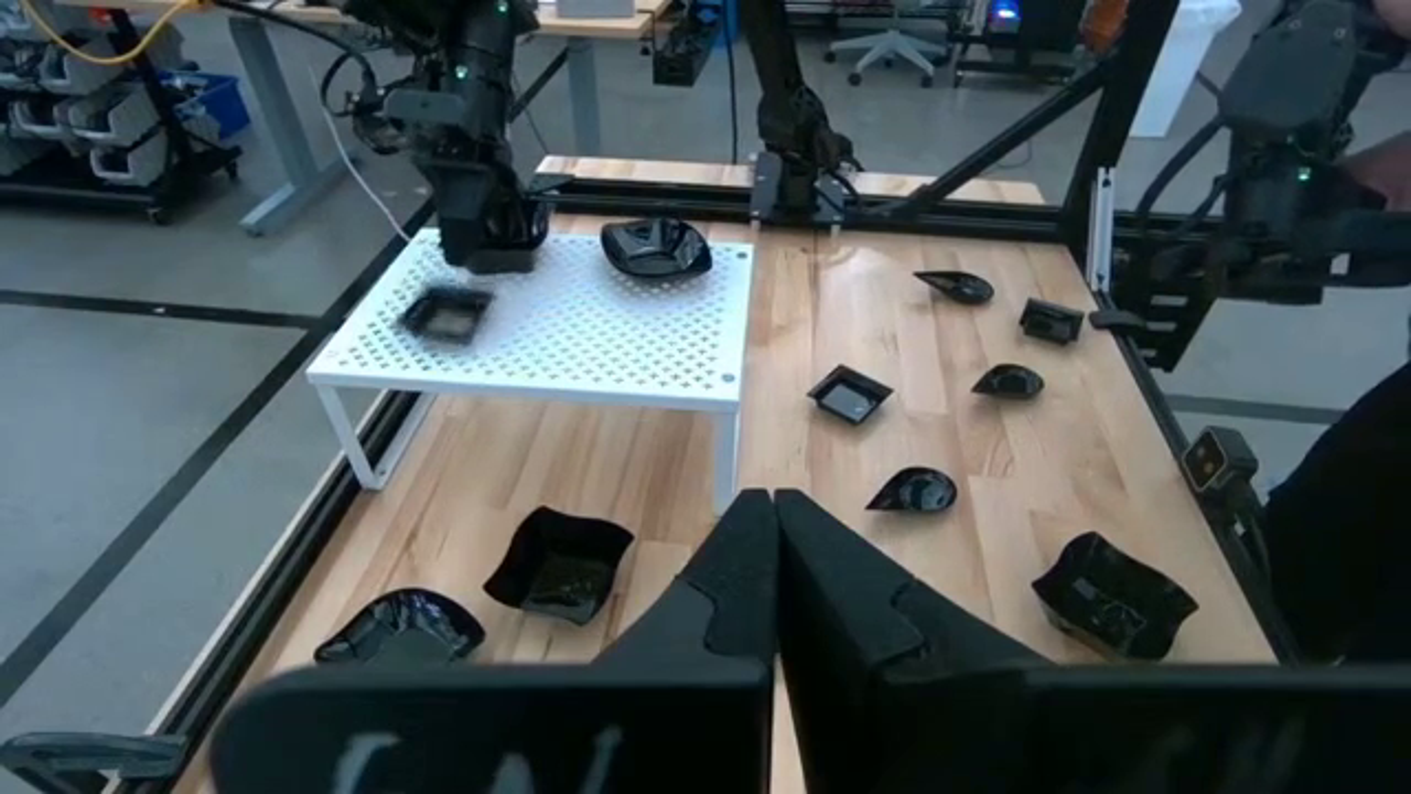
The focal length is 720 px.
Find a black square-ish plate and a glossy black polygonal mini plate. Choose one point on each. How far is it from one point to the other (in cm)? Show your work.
Black square-ish plate: at (444, 316), depth: about 54.8 cm
Glossy black polygonal mini plate: at (556, 574), depth: about 52.9 cm
Offset across the image: about 21.4 cm
Depth offset = 54.8 - 52.9 = 1.9 cm
Distance = sqrt(offset across the image^2 + depth offset^2) = sqrt(21.4^2 + 1.9^2) = 21.5 cm
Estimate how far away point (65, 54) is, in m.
2.39
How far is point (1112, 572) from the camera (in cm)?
52.2
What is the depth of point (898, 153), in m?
3.08
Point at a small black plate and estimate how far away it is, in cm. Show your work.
Location: (849, 395)
Edges: (821, 381), (874, 408)
Size in the image = sqrt((874 - 821)^2 + (408 - 381)^2) = 59 px
True size: about 5.8 cm
Distance = focal length * true size / size in the image = 720 * 5.8 / 59 = 70.8 cm
